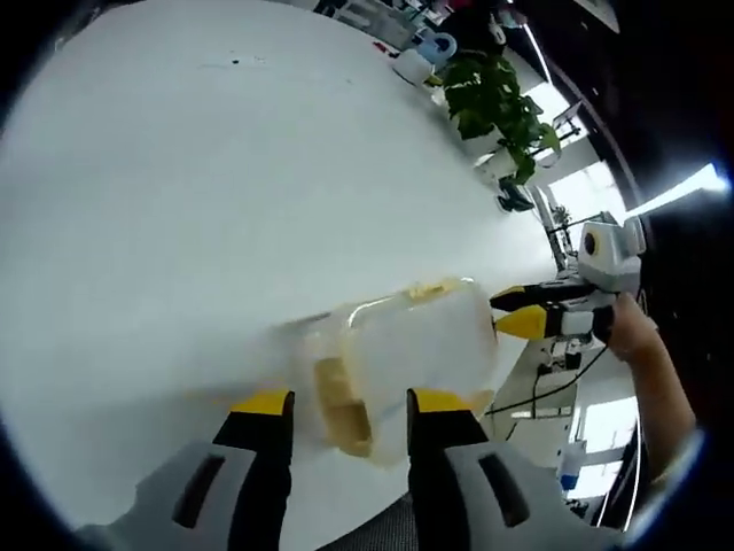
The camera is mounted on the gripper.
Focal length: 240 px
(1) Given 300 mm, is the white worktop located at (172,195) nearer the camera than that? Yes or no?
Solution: yes
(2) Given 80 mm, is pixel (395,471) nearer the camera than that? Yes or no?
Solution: no
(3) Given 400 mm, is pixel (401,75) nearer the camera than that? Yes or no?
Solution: no
